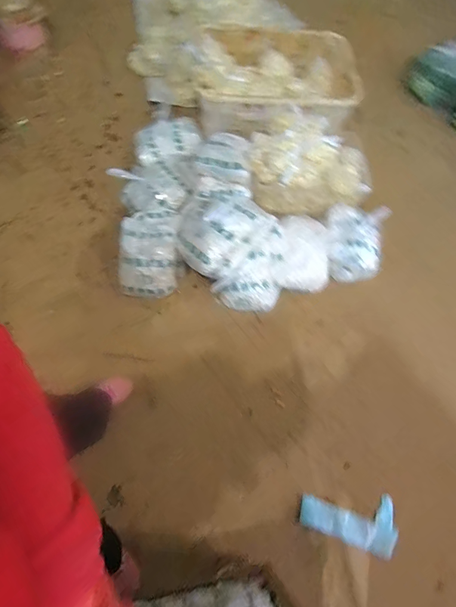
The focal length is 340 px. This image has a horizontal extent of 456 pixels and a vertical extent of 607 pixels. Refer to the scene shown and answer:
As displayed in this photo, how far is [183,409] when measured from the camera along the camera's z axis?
1.192m

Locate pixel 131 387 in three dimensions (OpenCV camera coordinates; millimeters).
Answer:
(-337, 294, 1197)

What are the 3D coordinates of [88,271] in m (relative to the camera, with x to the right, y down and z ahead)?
(-0.567, -0.132, 1.394)

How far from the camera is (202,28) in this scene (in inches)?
55.87

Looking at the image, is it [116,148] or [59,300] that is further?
[116,148]

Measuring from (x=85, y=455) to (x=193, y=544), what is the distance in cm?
42.7

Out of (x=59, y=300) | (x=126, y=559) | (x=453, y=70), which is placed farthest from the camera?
(x=453, y=70)

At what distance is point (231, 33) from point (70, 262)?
1240mm

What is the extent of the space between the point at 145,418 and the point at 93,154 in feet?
4.076

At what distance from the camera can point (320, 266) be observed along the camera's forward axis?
1.336 meters

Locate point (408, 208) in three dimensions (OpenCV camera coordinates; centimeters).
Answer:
(106.7, -56.3, 203.6)

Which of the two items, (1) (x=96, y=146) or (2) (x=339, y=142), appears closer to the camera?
(2) (x=339, y=142)

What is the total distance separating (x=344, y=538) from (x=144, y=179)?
144.2 centimetres

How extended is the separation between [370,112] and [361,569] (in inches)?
87.73

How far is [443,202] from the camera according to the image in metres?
1.941

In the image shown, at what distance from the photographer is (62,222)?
57.66 inches

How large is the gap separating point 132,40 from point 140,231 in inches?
57.35

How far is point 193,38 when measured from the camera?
1475mm

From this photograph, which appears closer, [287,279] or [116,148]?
[287,279]

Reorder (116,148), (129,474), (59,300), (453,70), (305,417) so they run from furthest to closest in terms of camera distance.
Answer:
(453,70) → (116,148) → (59,300) → (305,417) → (129,474)

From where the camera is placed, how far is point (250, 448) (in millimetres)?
1159

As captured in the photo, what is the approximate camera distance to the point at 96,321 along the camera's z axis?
50.89 inches

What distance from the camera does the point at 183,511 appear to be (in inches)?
41.43
